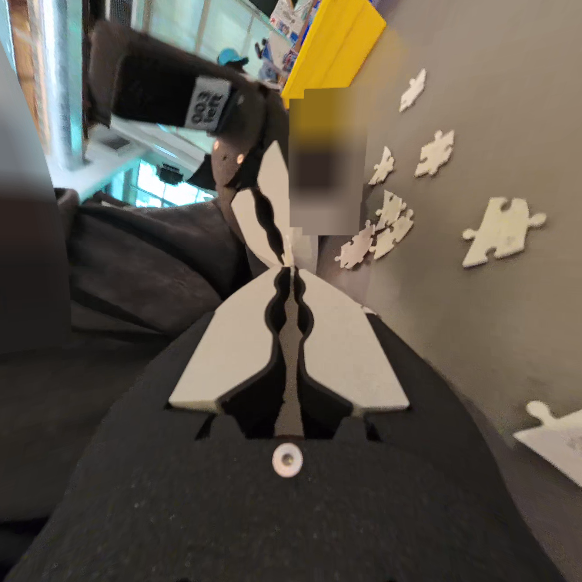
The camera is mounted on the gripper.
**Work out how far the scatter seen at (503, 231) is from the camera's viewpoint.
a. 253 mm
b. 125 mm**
b.

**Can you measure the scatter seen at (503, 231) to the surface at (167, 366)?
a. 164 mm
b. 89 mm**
a.

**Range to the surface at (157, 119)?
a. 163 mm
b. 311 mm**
a.

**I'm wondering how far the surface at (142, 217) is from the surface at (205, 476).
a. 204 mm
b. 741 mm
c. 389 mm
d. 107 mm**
c.

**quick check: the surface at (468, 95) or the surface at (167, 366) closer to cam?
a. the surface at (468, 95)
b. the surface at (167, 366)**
b.

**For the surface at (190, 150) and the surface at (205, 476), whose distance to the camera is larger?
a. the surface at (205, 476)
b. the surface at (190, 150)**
b.

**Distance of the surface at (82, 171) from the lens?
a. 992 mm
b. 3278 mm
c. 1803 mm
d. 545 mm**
b.

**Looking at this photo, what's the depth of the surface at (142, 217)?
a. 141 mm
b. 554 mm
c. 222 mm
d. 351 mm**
d.

